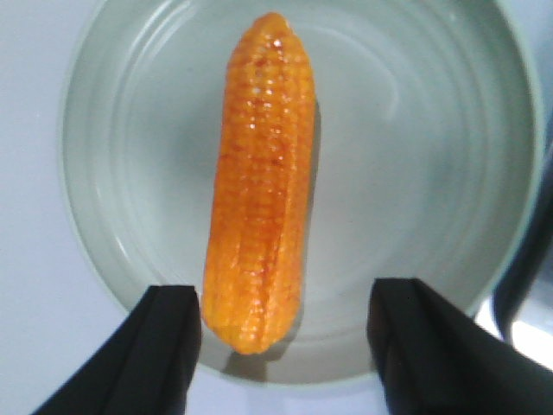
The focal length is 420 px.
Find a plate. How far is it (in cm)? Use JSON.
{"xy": [429, 150], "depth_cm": 18.5}
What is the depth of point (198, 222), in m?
0.212
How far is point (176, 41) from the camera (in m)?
0.202
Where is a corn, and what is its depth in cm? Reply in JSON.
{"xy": [254, 261], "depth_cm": 16.6}
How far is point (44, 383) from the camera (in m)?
0.249
